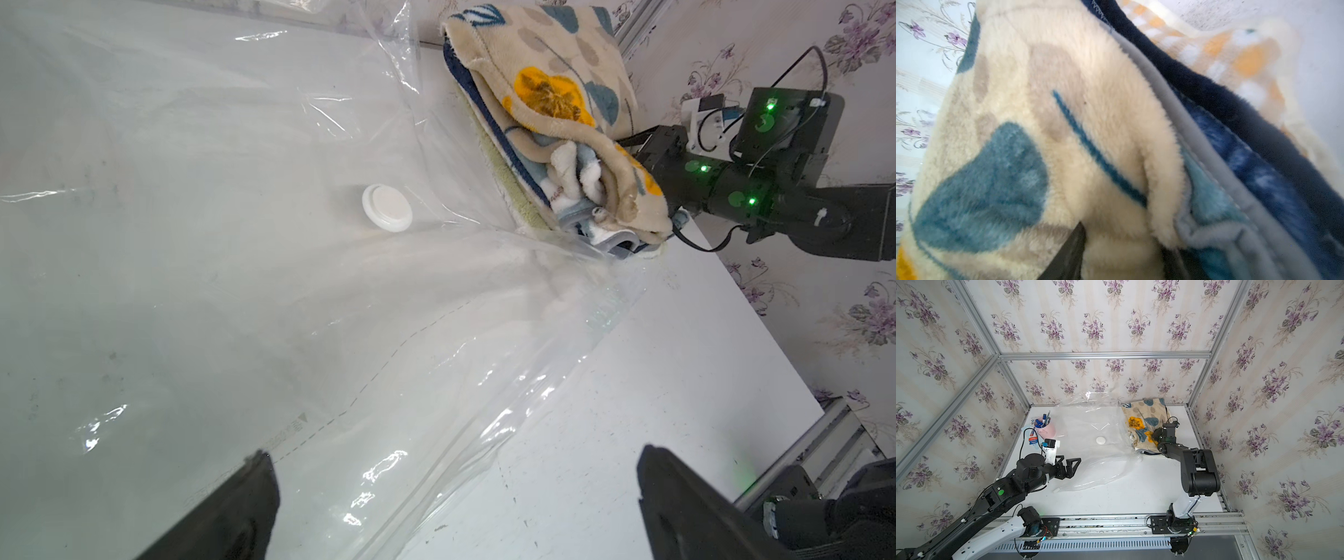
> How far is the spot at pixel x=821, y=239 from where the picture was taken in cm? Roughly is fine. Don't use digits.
Thirty-one centimetres.
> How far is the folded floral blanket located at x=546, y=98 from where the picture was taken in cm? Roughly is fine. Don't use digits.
Forty-six centimetres.
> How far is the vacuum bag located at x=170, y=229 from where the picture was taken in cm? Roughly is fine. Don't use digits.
Thirty-two centimetres.
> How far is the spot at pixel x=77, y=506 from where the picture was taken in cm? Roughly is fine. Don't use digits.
Twenty-four centimetres.
